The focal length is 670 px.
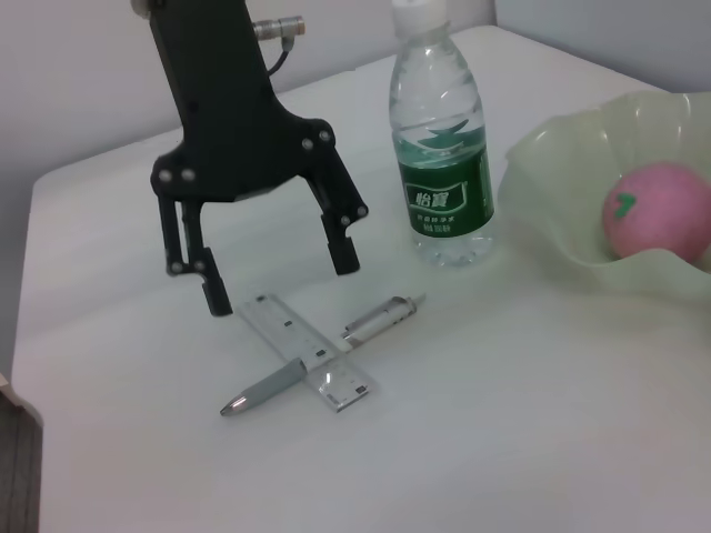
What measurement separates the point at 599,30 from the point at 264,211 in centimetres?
39.2

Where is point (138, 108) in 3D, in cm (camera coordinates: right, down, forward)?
(-26.1, -18.6, 78.6)

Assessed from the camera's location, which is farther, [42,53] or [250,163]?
[42,53]

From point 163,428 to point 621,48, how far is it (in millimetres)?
558

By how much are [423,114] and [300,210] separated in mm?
200

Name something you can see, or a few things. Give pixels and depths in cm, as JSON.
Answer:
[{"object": "ruler", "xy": [291, 331], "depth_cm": 44.8}, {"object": "bottle", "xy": [441, 168], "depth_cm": 42.1}]

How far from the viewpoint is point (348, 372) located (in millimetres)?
406

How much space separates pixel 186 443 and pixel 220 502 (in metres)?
0.05

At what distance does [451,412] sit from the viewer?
1.196 feet

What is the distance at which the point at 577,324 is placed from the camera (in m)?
0.40

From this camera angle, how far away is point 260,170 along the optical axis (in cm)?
32.9

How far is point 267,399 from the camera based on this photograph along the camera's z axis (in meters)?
0.40

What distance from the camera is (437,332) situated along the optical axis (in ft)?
1.37

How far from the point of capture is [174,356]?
17.89 inches

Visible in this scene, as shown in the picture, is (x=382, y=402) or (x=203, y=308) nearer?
(x=382, y=402)

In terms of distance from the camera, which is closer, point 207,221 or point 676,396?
point 676,396

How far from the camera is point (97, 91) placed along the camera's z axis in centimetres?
75.7

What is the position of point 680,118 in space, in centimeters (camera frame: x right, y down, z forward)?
(22.7, -10.8, 48.6)
